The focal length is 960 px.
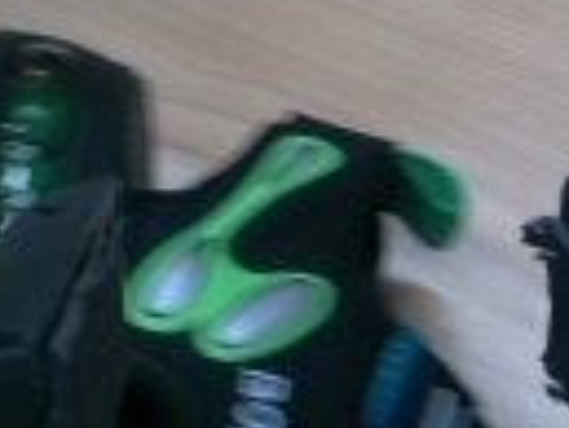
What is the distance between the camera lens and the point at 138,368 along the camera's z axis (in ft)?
0.446

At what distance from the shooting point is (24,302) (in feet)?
0.246

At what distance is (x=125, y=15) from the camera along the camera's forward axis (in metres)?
0.270

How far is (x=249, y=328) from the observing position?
14.0 centimetres

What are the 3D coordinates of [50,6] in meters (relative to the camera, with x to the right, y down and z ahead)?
(-0.068, -0.060, 0.274)

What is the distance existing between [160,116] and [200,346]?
12.1cm

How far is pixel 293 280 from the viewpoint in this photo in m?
0.148

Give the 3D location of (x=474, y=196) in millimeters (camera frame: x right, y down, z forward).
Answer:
(45, -4, 230)

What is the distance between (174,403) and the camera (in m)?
0.132

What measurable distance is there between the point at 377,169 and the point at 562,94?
8.9 centimetres

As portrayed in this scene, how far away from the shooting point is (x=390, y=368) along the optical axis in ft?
0.449

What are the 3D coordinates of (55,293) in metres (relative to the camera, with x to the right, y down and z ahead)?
(-0.018, 0.006, 0.077)

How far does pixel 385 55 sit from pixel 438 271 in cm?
6.6

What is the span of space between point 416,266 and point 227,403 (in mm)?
97

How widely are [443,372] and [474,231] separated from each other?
8.9 centimetres

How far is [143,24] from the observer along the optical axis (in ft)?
0.877

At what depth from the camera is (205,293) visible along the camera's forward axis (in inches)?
5.67
